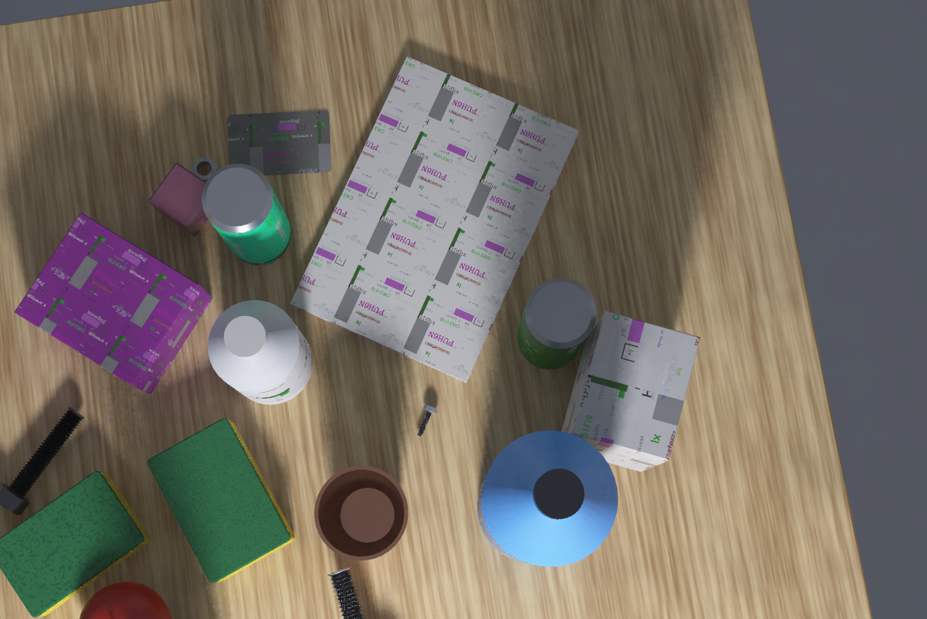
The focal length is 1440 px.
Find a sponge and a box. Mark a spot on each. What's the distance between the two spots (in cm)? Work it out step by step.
Sponge: pixel (70, 543), depth: about 112.6 cm
Box: pixel (114, 304), depth: about 112.0 cm
Gap in the image plane: about 19.1 cm
Depth gap = 112.6 - 112.0 = 0.6 cm
Straight-line distance = sqrt(gap in the image plane^2 + depth gap^2) = sqrt(19.1^2 + 0.6^2) = 19.1 cm
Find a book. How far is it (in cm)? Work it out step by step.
Position in the image: (435, 219)
Edge pixels: (378, 343), (490, 92)
Span in pixels = sqrt((490 - 378)^2 + (343 - 92)^2) = 275 px
Real span: about 23.2 cm
Depth = focal length * real span / span in pixels = 1440 * 23.2 / 275 = 121.5 cm
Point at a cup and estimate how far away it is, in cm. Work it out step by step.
Position in the image: (361, 512)
Edge pixels: (361, 466), (361, 559)
Span in pixels = 559 - 466 = 93 px
Real span: about 7.0 cm
Depth = focal length * real span / span in pixels = 1440 * 7.0 / 93 = 108.4 cm
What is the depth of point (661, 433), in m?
1.017
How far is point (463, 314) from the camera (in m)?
1.178
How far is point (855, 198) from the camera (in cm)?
202.3
